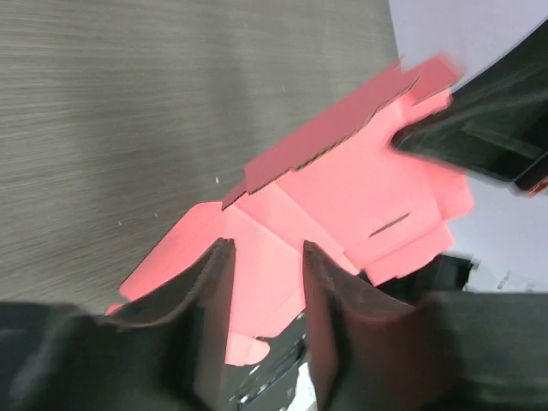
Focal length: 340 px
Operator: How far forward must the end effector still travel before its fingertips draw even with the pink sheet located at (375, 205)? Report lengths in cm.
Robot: 6.1 cm.
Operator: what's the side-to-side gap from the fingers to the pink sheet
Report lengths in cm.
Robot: 7.0 cm right.
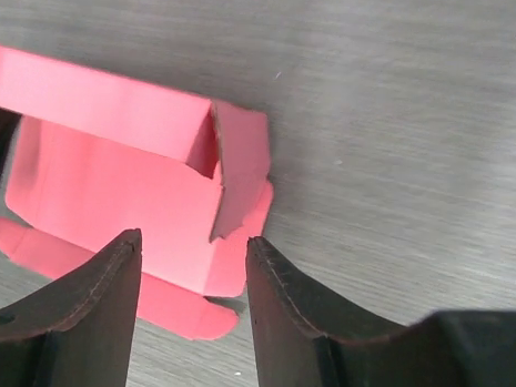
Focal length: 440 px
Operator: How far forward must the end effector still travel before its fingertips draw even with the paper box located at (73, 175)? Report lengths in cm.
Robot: 8.9 cm.
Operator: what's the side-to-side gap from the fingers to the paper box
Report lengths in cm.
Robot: 7.2 cm left.
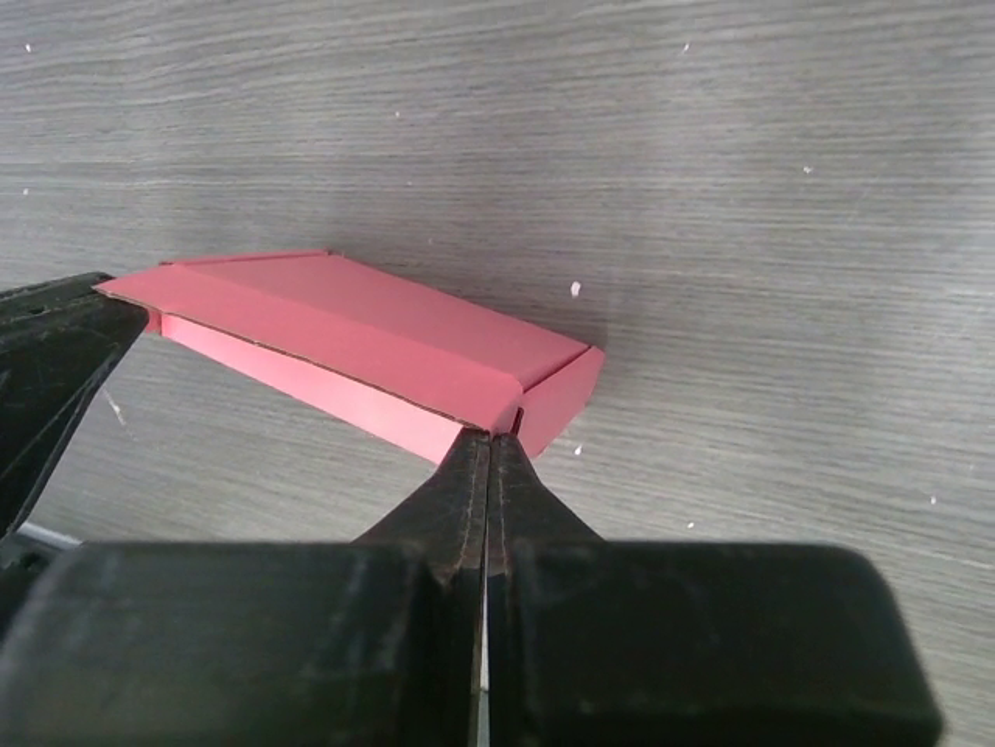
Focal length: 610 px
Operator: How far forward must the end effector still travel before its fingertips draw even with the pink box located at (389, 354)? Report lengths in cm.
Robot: 2.9 cm.
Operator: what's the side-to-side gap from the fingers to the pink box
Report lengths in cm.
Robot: 2.7 cm left.
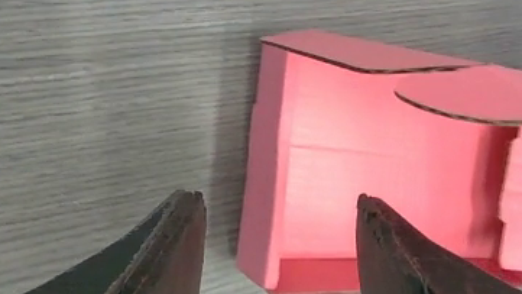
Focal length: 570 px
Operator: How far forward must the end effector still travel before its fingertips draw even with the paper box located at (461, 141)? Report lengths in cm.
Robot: 6.8 cm.
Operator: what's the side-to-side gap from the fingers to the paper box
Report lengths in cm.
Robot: 7.4 cm right.
